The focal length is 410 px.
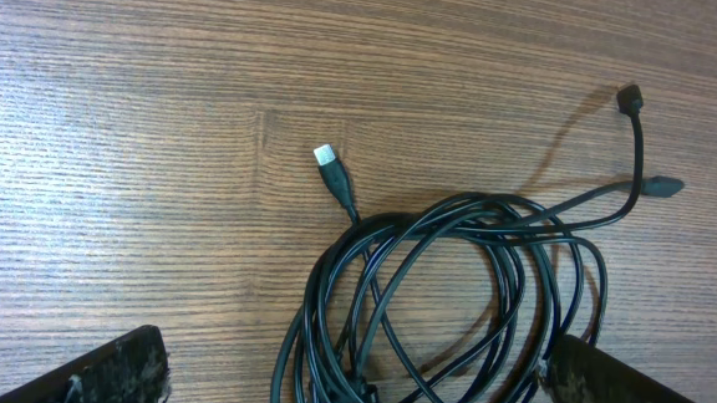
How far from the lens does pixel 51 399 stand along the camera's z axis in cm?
6.1

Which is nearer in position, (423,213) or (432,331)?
(423,213)

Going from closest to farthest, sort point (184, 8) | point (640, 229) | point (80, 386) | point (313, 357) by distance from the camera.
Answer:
point (80, 386)
point (313, 357)
point (184, 8)
point (640, 229)

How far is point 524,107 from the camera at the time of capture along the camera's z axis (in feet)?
0.69

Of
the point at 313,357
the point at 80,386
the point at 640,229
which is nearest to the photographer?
the point at 80,386

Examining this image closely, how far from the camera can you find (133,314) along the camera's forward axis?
0.16 meters

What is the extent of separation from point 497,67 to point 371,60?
0.07m

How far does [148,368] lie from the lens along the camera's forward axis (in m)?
0.09

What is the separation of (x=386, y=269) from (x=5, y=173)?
158 mm

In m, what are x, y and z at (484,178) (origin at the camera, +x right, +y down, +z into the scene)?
(0.063, -0.011, 0.202)

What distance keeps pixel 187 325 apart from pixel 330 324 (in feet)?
0.20

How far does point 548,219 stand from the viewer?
0.21m

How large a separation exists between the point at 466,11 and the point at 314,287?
155 millimetres

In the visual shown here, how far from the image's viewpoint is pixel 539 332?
8.00 inches

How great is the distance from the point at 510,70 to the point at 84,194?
0.672 ft

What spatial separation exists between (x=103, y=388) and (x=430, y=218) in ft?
0.43

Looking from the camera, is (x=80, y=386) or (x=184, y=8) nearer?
(x=80, y=386)

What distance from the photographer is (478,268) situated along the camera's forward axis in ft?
0.65

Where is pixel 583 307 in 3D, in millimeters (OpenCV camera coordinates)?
(120, 57, 212)

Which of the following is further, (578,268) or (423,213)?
(578,268)

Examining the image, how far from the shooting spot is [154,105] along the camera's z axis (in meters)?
0.17

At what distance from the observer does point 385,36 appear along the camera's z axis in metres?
0.19

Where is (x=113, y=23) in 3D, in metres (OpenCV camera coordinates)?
(-0.101, -0.074, 0.167)
